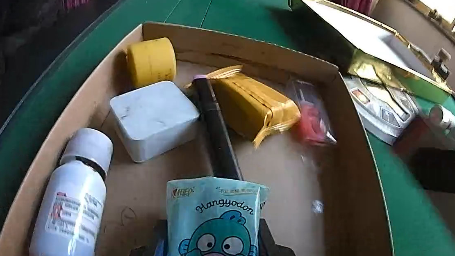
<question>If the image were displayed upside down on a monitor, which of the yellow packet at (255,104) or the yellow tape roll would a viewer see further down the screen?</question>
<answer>the yellow tape roll</answer>
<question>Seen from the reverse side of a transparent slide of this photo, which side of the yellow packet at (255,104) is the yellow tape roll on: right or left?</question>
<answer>right</answer>
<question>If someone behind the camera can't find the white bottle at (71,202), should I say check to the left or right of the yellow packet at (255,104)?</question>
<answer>left</answer>
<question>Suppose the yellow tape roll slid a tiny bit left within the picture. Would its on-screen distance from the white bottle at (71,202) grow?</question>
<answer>no</answer>
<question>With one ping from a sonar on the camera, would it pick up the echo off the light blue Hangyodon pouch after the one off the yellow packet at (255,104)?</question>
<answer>no</answer>
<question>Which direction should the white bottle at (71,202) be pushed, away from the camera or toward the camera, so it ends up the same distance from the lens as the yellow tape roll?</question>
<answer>away from the camera</answer>
